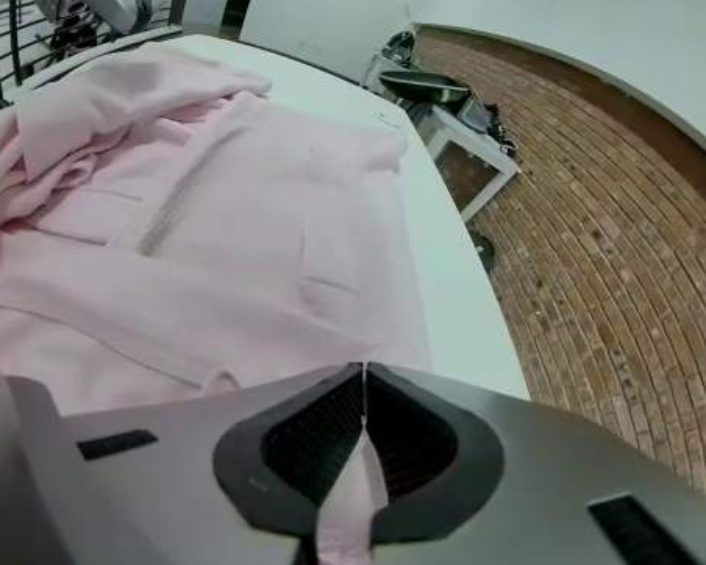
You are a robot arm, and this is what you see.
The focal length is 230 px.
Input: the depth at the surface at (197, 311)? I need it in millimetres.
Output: 106
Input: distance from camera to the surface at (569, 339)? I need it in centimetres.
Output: 78.3
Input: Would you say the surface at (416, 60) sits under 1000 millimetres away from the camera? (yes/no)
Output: no
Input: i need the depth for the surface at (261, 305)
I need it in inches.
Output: 4.9
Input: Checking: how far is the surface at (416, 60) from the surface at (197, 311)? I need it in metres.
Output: 3.826
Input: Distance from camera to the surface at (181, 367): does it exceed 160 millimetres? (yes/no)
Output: no
